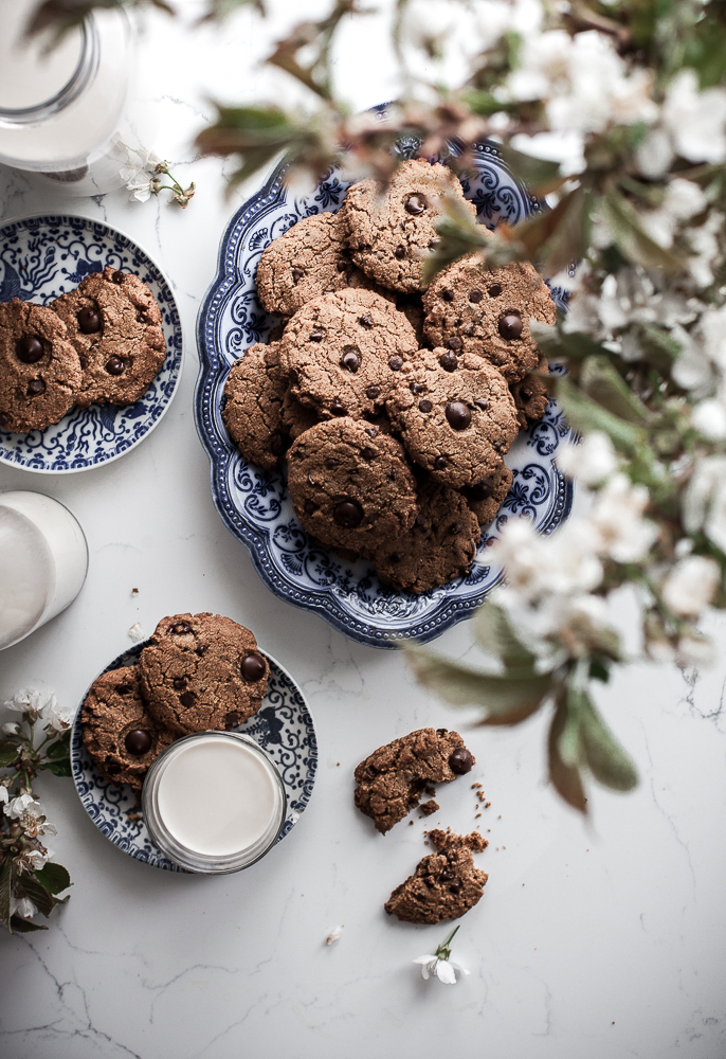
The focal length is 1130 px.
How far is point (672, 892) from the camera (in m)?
0.734
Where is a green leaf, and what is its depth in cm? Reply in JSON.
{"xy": [479, 687], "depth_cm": 42.3}
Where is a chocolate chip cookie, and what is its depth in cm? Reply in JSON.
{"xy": [113, 336], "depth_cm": 68.2}
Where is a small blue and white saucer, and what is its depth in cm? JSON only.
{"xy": [264, 728], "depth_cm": 69.3}
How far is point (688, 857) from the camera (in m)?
0.735
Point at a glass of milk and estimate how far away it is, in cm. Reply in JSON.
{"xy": [214, 802], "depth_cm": 65.9}
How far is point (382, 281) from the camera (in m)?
0.662
